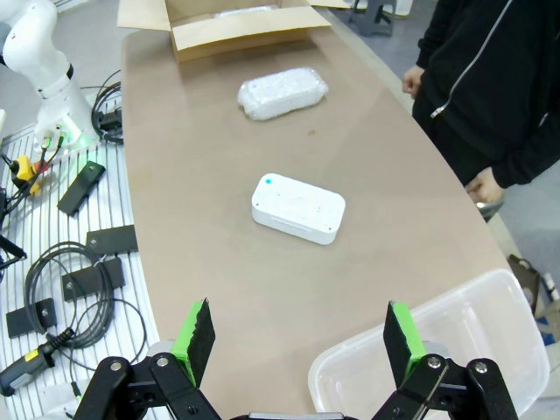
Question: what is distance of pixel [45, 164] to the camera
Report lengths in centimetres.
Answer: Roughly 65.6 cm

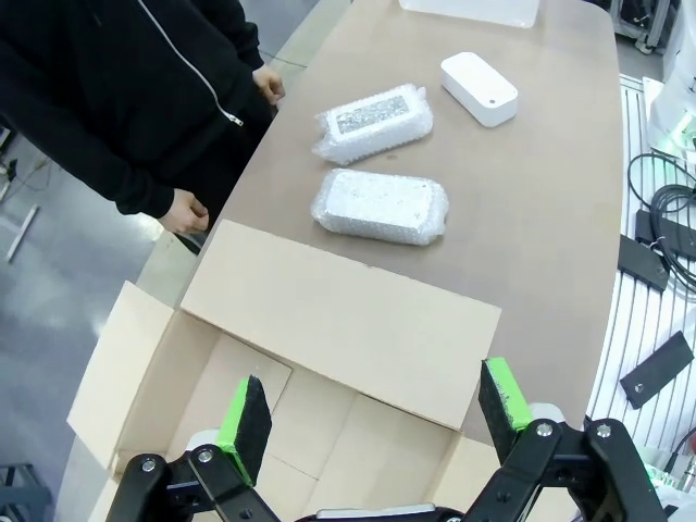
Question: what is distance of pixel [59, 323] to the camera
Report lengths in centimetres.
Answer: Roughly 184.8 cm

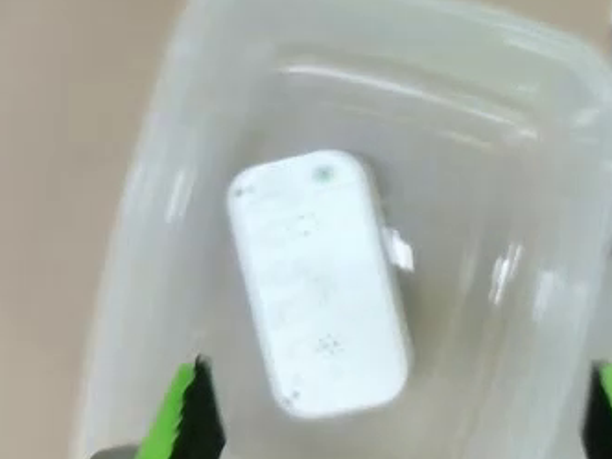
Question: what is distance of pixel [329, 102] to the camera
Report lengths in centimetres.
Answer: Roughly 38.6 cm

